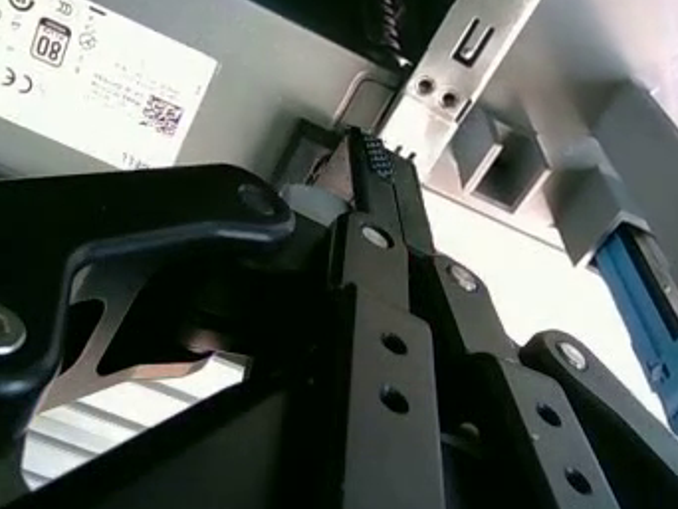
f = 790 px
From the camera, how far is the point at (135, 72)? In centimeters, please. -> 20.7
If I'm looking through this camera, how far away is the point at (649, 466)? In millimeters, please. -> 101
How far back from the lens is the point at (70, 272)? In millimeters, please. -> 84
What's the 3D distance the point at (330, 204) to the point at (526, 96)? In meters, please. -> 0.262
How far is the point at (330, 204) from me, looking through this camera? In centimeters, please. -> 13.6
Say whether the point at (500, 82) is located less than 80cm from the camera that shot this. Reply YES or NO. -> YES
